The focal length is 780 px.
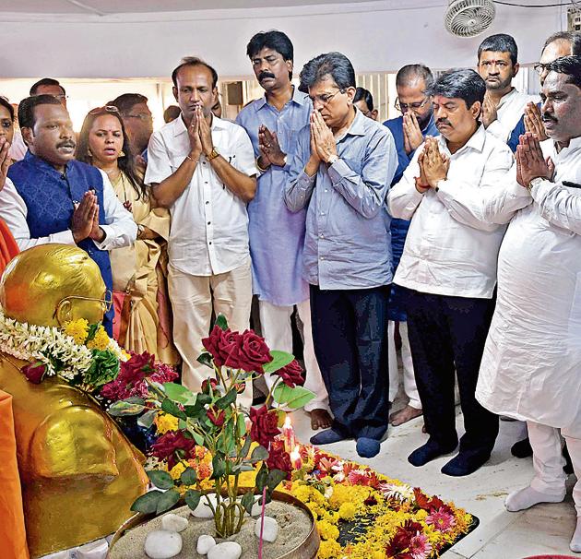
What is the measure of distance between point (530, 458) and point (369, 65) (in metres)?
2.59

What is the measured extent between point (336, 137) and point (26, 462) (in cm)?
225

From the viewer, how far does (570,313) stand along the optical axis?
9.18 feet

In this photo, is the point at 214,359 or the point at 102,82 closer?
the point at 214,359

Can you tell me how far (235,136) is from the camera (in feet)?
13.1

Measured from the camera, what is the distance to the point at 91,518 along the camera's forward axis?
206 centimetres

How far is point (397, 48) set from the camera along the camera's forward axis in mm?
4844

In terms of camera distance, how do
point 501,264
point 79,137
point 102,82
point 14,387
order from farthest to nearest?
point 102,82 → point 79,137 → point 501,264 → point 14,387

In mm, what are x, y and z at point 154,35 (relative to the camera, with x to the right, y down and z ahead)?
(-864, -1550, 4945)

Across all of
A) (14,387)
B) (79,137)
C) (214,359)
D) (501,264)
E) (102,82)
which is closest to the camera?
(214,359)

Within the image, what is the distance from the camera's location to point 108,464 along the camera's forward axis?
6.68 feet

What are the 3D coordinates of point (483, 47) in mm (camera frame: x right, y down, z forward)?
(1014, -1218, 4086)

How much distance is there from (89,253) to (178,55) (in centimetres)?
191

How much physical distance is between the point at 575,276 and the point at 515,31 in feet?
7.80

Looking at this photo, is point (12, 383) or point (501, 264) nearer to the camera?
point (12, 383)

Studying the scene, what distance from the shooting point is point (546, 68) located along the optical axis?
2865 mm

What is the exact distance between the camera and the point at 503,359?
2969mm

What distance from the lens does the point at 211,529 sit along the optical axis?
73.0 inches

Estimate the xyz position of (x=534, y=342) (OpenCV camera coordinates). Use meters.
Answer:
(0.90, 0.23, 2.87)

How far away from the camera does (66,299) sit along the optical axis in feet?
6.82

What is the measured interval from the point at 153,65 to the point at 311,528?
3828 millimetres

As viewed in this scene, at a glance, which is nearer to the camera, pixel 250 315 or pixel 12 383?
pixel 12 383

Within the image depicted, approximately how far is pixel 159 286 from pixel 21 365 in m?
2.01
